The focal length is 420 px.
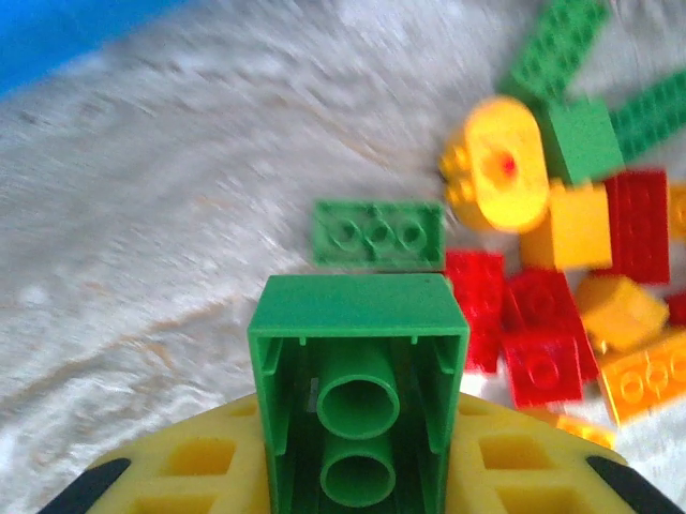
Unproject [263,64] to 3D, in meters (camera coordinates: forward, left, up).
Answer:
(0.216, 0.044, 0.100)

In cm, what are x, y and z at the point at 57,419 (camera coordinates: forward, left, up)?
(20.1, 14.1, -7.8)

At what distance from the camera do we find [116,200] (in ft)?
0.673

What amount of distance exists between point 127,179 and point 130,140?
19mm

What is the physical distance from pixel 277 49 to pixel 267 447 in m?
0.204

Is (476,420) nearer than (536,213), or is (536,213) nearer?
(476,420)

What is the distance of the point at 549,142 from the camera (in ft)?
0.693

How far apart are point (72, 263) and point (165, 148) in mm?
72

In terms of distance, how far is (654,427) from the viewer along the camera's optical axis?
250 mm

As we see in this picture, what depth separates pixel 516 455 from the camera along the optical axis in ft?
0.229

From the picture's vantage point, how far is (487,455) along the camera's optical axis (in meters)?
0.063

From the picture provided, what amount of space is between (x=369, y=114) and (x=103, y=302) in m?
0.165

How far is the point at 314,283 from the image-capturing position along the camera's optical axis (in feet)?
0.259

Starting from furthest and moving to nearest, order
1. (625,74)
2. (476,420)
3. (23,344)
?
(625,74), (23,344), (476,420)

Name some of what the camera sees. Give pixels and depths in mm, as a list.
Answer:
- flat green brick [377,233]: 206 mm

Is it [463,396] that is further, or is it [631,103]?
[631,103]

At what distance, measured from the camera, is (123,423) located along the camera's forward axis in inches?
8.08

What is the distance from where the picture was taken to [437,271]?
0.687 ft
